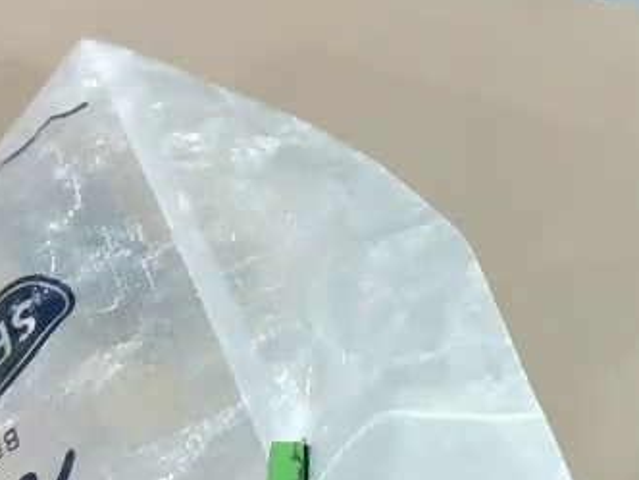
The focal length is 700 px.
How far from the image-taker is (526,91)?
25.93 inches

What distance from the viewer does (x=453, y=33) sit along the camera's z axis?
0.61 m

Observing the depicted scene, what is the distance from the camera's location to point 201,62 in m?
0.51

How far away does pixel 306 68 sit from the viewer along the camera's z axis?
1.802ft

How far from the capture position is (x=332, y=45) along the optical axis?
55.5 centimetres

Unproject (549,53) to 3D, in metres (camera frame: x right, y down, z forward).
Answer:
(0.233, -0.192, 0.669)

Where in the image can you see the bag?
[195,332]

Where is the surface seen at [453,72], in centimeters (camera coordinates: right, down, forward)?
(12.1, -15.3, 61.4)

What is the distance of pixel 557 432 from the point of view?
71.7 centimetres

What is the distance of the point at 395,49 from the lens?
584mm

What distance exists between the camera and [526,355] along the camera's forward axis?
681 mm

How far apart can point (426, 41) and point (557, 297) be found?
297 millimetres
